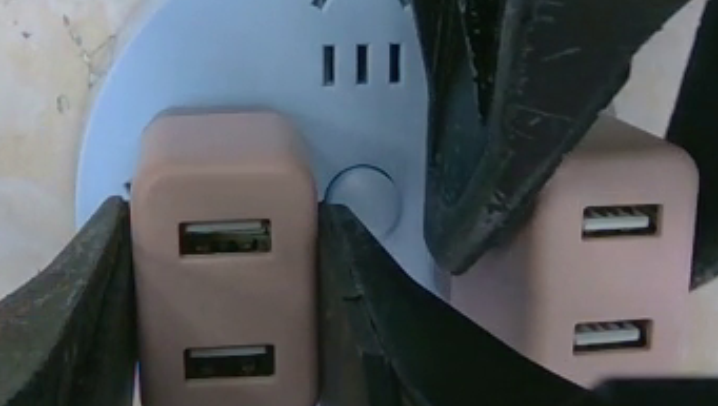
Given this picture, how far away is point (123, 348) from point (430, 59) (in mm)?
65

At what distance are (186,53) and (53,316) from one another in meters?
0.080

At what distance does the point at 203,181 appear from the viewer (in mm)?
121

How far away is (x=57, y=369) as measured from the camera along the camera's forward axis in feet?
0.275

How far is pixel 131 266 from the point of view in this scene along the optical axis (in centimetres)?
12.4

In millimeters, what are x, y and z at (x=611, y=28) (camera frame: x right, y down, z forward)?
(24, -17, 91)

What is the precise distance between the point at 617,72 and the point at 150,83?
92mm

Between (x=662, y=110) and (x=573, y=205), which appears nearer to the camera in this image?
(x=573, y=205)

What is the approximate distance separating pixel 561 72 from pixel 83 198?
4.00 inches

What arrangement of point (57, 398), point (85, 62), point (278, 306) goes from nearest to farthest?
point (57, 398)
point (278, 306)
point (85, 62)

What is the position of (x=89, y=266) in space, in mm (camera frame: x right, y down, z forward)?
(-33, 8, 111)

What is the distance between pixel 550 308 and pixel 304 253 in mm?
37

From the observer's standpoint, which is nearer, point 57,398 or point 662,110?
point 57,398

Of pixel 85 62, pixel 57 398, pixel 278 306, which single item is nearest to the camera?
pixel 57 398

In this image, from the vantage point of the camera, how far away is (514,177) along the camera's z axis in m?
0.121

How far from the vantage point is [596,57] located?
9.6 centimetres

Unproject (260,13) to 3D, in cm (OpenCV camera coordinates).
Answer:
(-1.8, -3.5, 16.5)

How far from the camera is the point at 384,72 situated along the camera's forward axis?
6.80 inches

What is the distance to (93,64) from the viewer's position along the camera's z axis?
18.3 cm

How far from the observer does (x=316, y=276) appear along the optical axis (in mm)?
128

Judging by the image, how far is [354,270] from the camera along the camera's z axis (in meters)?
0.114

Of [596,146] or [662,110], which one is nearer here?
[596,146]
